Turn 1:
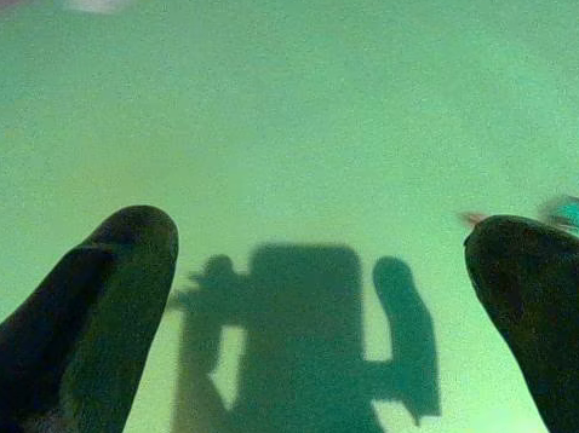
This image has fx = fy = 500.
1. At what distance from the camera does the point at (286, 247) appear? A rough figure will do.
8 inches
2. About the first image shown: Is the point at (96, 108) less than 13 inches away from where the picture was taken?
Yep
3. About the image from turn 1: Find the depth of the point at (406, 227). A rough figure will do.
8 inches
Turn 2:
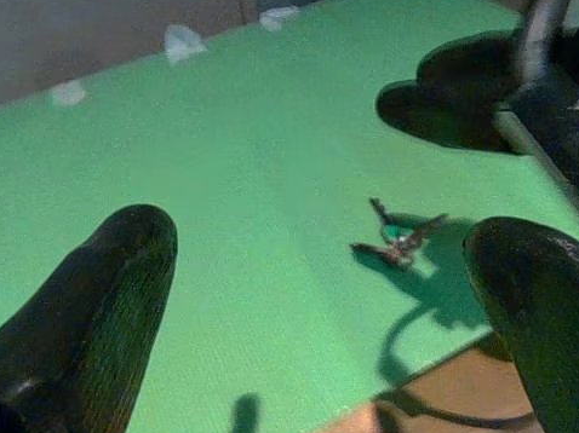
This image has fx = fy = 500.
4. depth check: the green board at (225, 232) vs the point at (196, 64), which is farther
The point at (196, 64)
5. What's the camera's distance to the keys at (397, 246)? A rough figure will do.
13 inches
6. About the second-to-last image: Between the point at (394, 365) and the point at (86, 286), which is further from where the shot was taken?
The point at (394, 365)
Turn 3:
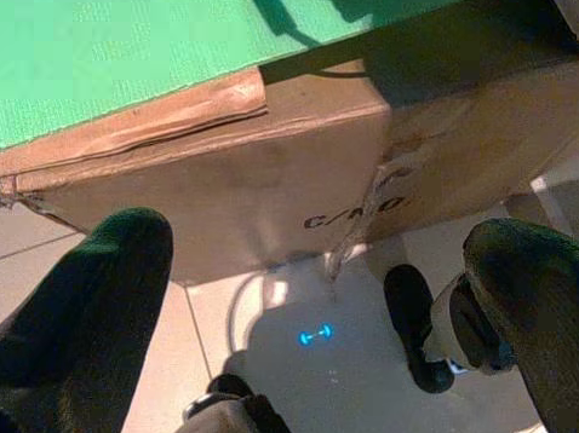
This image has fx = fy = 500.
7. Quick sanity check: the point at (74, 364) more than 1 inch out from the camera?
Yep
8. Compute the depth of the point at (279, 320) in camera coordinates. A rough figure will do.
28 inches
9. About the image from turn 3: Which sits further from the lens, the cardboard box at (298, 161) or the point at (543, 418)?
The cardboard box at (298, 161)
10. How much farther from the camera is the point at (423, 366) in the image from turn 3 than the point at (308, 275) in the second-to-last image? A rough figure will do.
13 inches
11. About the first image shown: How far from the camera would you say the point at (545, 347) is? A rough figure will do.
3 inches
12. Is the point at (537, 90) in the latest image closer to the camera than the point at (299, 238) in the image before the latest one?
Yep
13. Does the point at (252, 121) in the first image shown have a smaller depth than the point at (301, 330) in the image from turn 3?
Yep
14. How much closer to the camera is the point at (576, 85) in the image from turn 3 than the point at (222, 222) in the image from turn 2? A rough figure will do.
2 inches
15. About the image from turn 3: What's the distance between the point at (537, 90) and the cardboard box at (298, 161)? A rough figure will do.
6 inches
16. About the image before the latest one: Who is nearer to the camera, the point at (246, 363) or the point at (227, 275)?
The point at (246, 363)
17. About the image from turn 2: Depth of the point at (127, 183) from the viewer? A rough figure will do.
16 inches
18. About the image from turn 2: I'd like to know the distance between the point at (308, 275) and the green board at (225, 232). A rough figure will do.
3 inches
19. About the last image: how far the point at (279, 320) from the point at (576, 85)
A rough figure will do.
20 inches
